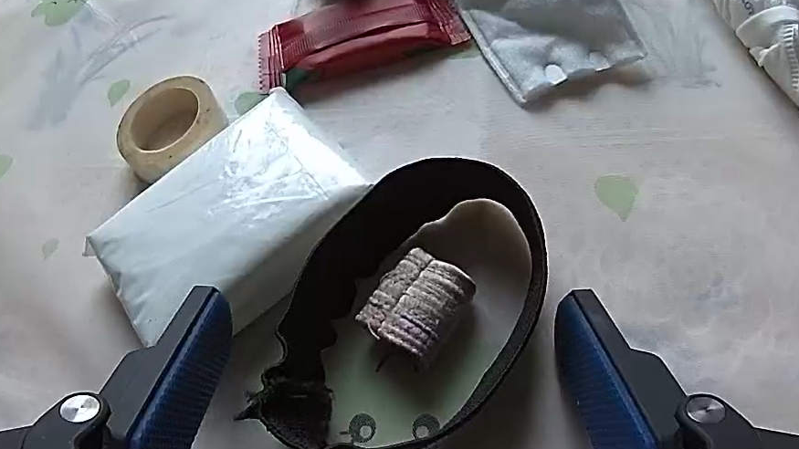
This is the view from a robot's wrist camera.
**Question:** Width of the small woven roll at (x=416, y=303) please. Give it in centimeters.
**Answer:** Probably around 2.0 centimeters.

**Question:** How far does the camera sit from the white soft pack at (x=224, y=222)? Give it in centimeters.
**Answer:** I'd say 13.1 centimeters.

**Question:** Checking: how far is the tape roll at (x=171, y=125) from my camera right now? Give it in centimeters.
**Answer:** The depth is 18.0 centimeters.

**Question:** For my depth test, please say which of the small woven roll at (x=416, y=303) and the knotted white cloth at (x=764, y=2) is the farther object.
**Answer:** My answer is the knotted white cloth.

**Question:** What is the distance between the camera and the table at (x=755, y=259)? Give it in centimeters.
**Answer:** Close to 11.9 centimeters.

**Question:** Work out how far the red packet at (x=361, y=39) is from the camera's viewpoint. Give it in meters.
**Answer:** Around 0.180 meters.

